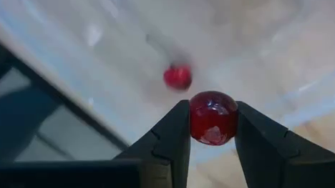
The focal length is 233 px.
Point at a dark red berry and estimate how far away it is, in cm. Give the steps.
Position in the image: (213, 116)
Endpoints: (213, 91), (213, 145)
Size in pixels = 145 − 91 = 54 px
Real size ≈ 2.3 cm
Depth = focal length × real size / size in pixels = 233 × 2.3 / 54 = 9.9 cm
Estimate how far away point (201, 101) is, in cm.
10.0
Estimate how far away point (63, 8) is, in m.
0.197
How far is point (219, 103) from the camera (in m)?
0.098
